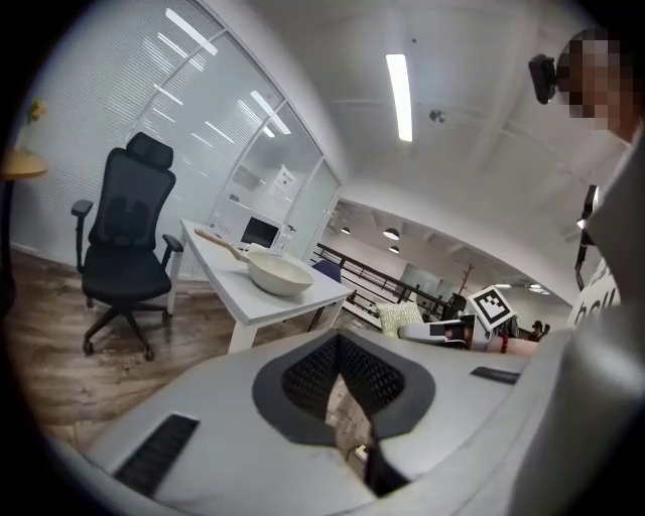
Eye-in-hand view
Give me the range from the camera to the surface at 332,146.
230.8 cm

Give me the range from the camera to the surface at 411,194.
266.5 cm

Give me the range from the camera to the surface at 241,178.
144.3 cm

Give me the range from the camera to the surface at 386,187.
286.2 cm

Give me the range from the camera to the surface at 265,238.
99.2 cm

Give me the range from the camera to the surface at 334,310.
121.8 cm

